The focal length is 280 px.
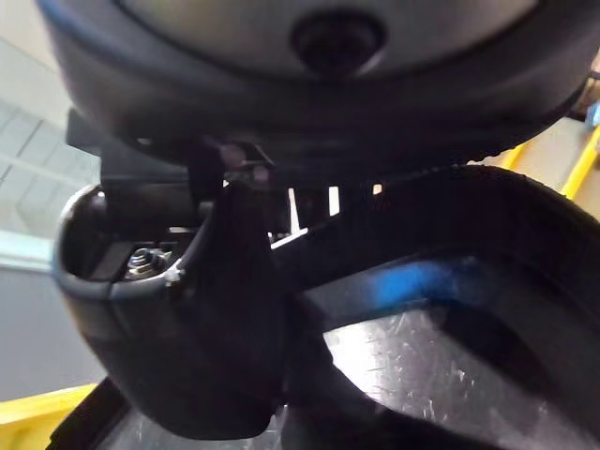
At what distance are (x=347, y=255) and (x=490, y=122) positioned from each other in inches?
2.71

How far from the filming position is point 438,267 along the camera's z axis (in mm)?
126

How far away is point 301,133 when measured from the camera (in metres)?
0.060

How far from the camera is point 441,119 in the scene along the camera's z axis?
0.062 metres

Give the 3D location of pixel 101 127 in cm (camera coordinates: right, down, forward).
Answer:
(-4.5, -2.2, 6.1)

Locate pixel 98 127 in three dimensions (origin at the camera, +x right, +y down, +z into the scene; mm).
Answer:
(-46, -23, 62)

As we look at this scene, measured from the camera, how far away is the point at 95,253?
0.224 ft

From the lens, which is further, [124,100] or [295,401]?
[295,401]

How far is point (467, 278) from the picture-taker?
123mm

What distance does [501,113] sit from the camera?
6.5 centimetres

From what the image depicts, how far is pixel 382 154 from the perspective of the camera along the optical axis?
0.069 m

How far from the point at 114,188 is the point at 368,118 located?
61 mm

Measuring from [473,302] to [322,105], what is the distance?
0.355ft

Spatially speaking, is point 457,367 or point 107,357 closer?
point 107,357

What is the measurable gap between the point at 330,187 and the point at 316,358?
6.9 cm

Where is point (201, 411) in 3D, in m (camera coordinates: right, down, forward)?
(-0.027, 0.047, 0.073)

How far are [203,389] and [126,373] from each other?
0.018 m

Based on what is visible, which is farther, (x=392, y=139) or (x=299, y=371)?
(x=299, y=371)

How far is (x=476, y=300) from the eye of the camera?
0.395ft

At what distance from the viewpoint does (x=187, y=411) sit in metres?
0.072

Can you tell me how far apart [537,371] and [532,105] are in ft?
0.315
